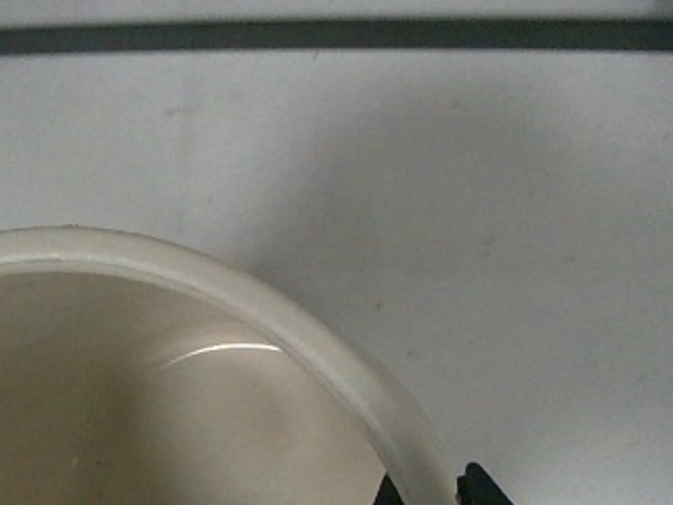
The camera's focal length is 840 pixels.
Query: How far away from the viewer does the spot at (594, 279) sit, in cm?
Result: 19.3 centimeters or so.
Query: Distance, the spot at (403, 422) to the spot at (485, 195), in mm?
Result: I get 130 millimeters.
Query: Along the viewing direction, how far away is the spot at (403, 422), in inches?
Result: The spot at (403, 422) sits about 3.2 inches away.
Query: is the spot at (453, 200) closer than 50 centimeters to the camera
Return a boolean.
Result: True
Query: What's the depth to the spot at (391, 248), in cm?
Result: Looks like 20.5 centimeters.
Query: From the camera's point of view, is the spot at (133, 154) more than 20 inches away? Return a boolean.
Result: False
